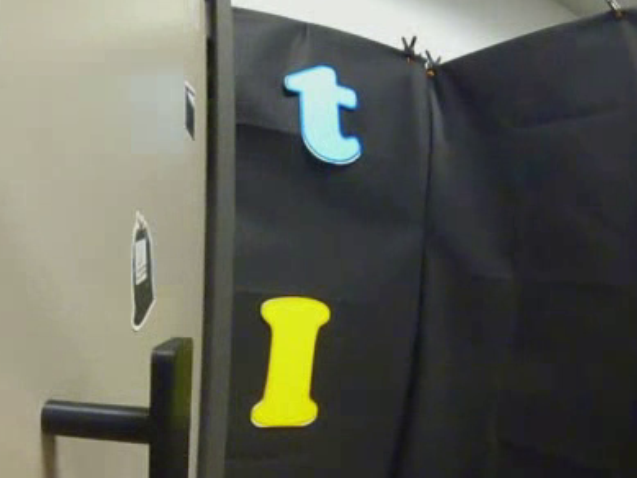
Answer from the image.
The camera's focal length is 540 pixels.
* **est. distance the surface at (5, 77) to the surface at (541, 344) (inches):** 44
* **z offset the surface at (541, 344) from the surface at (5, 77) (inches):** 37
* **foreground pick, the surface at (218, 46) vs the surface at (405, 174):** surface at (218, 46)
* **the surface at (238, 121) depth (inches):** 43
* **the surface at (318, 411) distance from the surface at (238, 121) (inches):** 29
